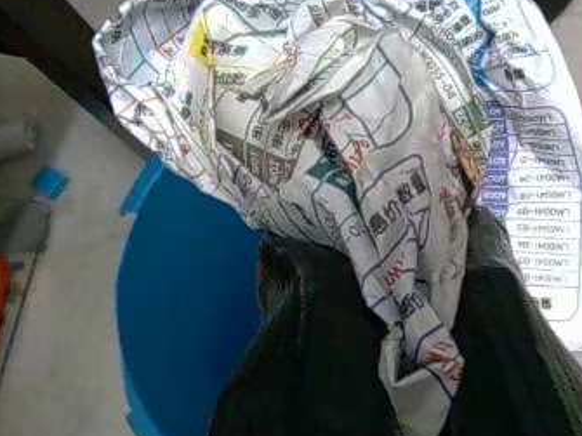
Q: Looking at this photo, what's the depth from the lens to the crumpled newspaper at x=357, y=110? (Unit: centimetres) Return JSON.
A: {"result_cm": 7.3}
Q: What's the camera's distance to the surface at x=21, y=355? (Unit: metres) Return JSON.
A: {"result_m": 0.738}
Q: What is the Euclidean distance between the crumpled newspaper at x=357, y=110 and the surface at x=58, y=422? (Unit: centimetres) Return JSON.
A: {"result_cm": 70.4}
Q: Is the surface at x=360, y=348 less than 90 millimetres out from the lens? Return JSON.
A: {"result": true}
